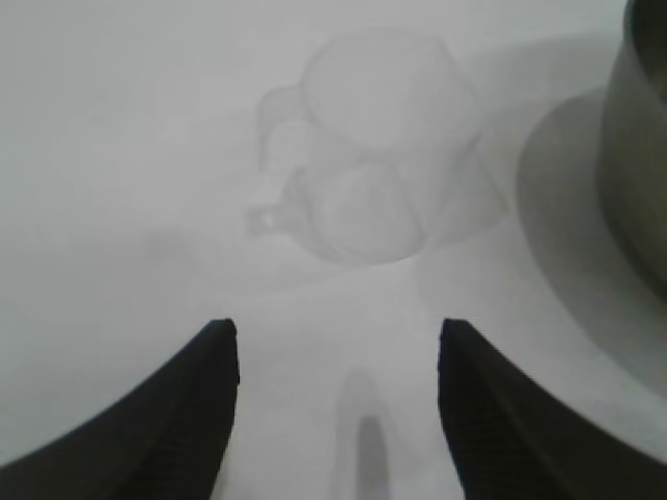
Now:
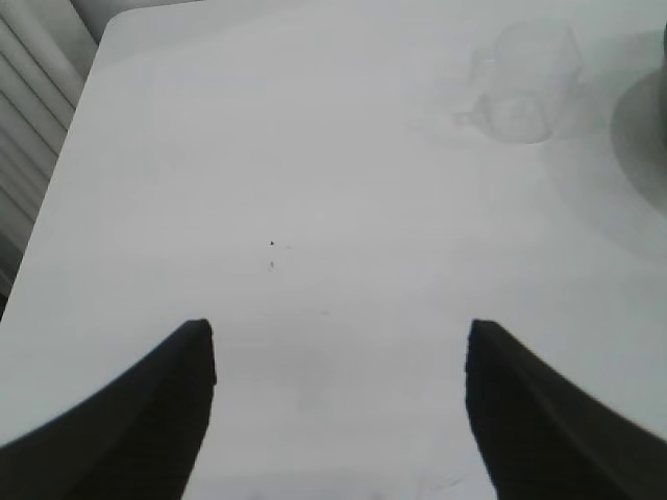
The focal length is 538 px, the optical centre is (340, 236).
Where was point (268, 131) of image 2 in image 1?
out of view
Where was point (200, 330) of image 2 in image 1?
on the gripper
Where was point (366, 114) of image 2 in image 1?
[67, 233]
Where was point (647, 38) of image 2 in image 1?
[531, 54]
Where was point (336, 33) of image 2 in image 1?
[12, 66]
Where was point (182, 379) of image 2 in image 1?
on the gripper
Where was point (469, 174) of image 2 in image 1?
[290, 354]
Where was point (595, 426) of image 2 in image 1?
on the gripper
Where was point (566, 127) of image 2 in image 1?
[449, 223]
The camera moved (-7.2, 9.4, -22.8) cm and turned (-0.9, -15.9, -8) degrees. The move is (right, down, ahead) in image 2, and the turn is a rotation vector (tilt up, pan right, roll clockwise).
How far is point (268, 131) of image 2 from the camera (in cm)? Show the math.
Same point in image 1: out of view, so can't triangulate
Estimated depth: about 48.4 cm
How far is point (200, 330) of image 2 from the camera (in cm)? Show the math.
Same point in image 1: it moves with the camera, so can't triangulate
Estimated depth: about 11.1 cm
